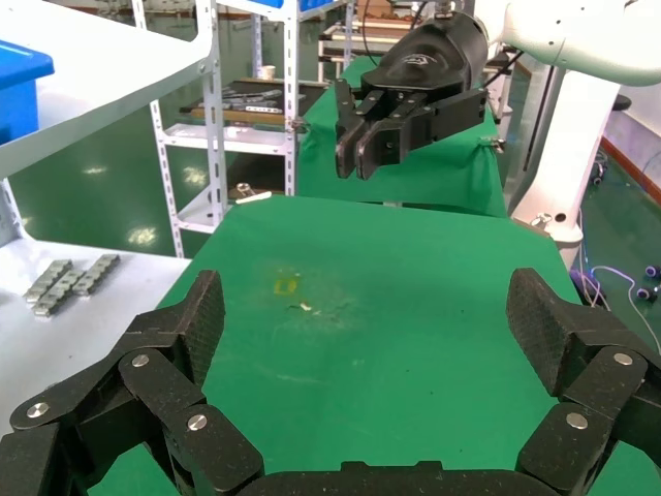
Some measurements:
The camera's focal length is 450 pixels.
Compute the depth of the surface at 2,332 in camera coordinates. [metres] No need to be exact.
0.72 metres
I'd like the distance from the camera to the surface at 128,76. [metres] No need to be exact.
0.52 metres
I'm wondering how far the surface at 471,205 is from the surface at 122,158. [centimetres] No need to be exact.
258 centimetres
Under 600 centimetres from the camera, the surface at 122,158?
Yes
